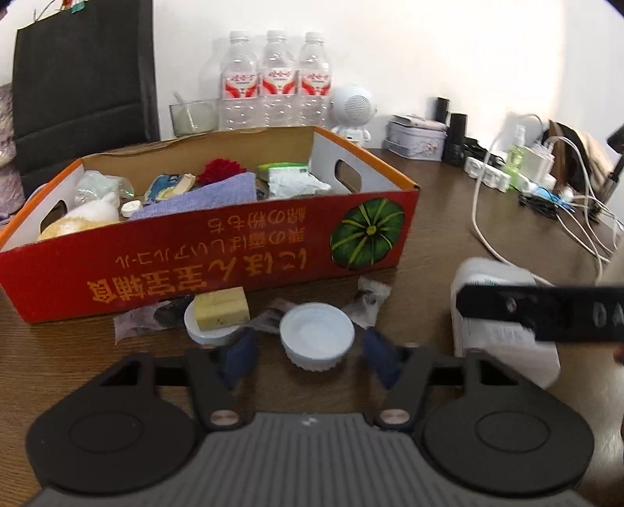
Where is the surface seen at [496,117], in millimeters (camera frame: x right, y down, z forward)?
(501, -388, 597)

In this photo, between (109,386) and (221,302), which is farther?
(221,302)

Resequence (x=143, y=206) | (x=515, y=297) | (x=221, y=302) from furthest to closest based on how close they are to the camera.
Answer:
(x=143, y=206) > (x=221, y=302) > (x=515, y=297)

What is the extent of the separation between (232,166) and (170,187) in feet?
0.259

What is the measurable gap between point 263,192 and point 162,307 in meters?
0.190

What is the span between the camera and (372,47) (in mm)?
445

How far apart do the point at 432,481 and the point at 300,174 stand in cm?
30.9

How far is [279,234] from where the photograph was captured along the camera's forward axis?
179 mm

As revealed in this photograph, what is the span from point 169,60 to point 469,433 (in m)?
0.571

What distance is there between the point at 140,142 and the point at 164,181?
0.346ft

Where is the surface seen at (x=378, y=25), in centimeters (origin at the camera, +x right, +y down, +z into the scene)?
(13.2, -45.6, 41.7)

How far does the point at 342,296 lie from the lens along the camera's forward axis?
0.677 ft

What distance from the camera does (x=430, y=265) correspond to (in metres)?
0.244

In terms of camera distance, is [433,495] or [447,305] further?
[447,305]

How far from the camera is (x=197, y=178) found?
1.071 feet

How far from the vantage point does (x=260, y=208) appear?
163mm

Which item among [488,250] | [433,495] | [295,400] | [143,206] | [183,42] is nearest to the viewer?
[433,495]

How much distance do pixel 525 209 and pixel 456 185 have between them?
13.4cm

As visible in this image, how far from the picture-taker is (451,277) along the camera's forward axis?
23.1 centimetres

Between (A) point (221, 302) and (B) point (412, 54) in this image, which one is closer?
(A) point (221, 302)

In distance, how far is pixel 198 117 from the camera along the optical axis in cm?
42.1

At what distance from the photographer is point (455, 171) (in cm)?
49.3

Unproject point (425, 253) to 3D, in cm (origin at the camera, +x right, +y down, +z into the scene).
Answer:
(10.8, -0.7, 25.9)
